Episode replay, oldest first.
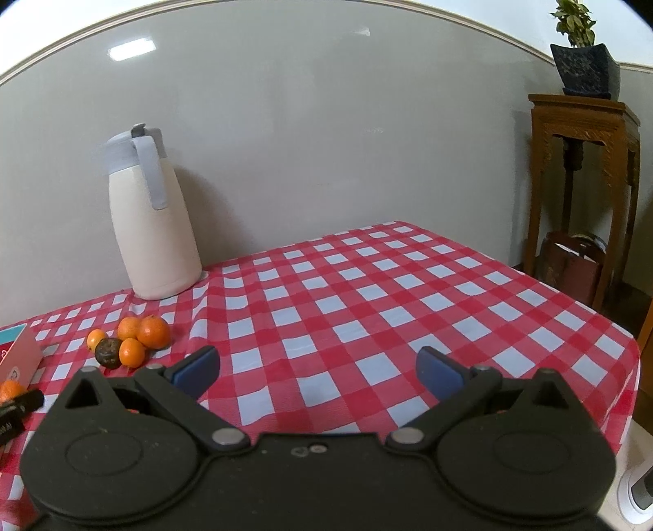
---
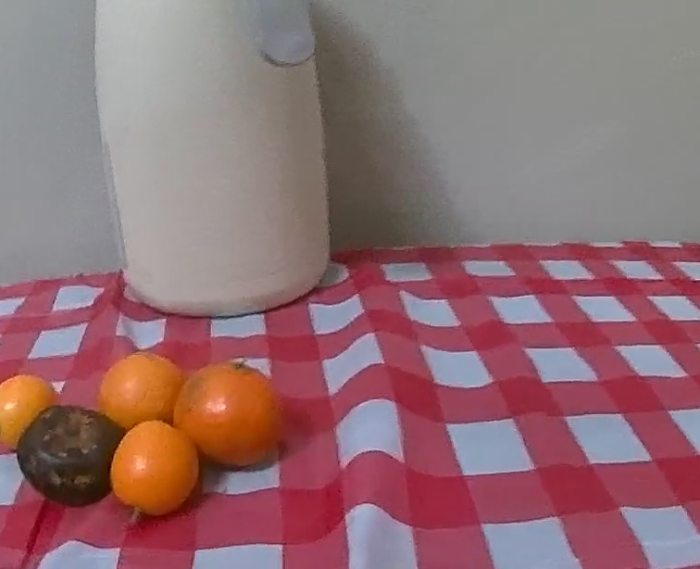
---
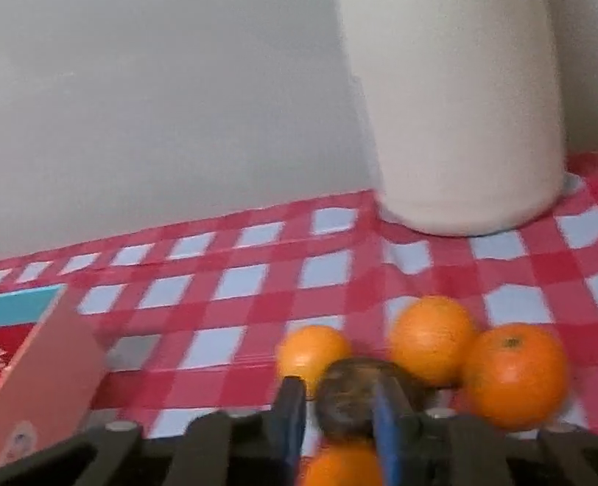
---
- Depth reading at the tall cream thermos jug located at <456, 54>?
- 0.264 metres.
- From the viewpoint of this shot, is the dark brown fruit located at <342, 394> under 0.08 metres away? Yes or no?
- No.
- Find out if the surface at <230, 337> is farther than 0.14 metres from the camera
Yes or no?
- Yes.
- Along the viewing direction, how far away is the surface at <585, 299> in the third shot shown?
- 0.239 metres.
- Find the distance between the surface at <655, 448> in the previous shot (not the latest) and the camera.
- 0.269 metres.
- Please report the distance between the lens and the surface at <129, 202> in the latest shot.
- 0.512 metres.
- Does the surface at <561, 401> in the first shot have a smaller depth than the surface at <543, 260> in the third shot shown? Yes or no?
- Yes.
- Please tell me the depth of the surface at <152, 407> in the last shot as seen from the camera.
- 0.262 metres.
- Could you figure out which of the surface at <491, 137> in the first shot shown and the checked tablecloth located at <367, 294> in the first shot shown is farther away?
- The surface at <491, 137> in the first shot shown.
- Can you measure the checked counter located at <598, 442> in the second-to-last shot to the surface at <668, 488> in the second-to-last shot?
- 0.038 metres.
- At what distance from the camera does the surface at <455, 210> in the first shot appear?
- 0.722 metres.
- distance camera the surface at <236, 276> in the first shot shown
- 0.469 metres.
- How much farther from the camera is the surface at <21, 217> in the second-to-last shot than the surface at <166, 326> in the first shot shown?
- 0.170 metres.
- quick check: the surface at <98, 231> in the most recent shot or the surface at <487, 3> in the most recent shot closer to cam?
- The surface at <487, 3> in the most recent shot.
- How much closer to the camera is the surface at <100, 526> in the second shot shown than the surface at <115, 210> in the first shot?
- 0.154 metres.
